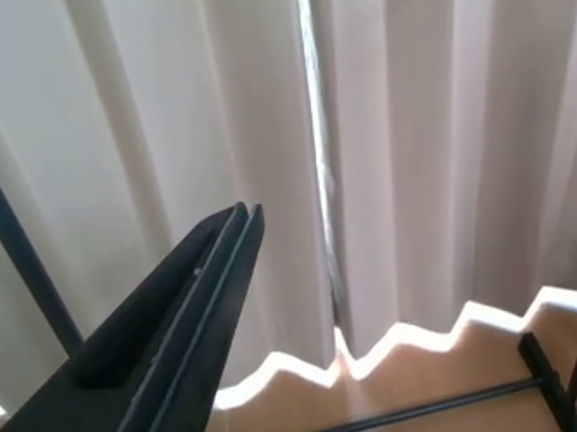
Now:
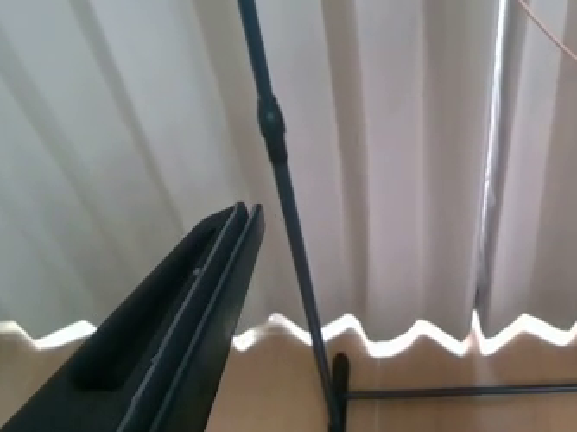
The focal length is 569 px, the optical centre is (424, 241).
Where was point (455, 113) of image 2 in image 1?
[259, 75]
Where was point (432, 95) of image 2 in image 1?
[225, 54]
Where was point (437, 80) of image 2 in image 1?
[227, 31]
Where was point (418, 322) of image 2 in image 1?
[271, 355]
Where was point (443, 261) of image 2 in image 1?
[284, 276]
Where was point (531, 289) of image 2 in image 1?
[399, 292]
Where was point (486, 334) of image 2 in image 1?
[355, 354]
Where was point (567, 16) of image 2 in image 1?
out of view
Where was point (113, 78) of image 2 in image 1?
out of view
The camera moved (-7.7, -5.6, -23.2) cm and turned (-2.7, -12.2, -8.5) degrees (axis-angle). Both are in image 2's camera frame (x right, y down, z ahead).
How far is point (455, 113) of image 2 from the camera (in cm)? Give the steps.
Match in image 1: (259, 75)
Lens distortion: small
Corrected for the turn = (259, 75) rotated by (2.7, 12.2, 8.5) degrees = (410, 38)
Disparity in y = 38 - 113 = -75 px
Pixels from centre = 38 - 241 = -203 px
Depth = (focal length * move down - pixels from centre * move ahead) / disparity = (569 * (-5.6) - (-203) * (-23.2)) / (-75) = (-3186.4 - 4709.6) / (-75) = -7896 / (-75) = 105.3 cm
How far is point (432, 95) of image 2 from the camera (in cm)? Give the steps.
Match in image 1: (225, 54)
Lens distortion: small
Corrected for the turn = (225, 54) rotated by (2.7, 12.2, 8.5) degrees = (381, 15)
Disparity in y = 15 - 95 = -80 px
Pixels from centre = 15 - 241 = -226 px
Depth = (focal length * move down - pixels from centre * move ahead) / disparity = (569 * (-5.6) - (-226) * (-23.2)) / (-80) = (-3186.4 - 5243.2) / (-80) = -8429.6 / (-80) = 105.4 cm
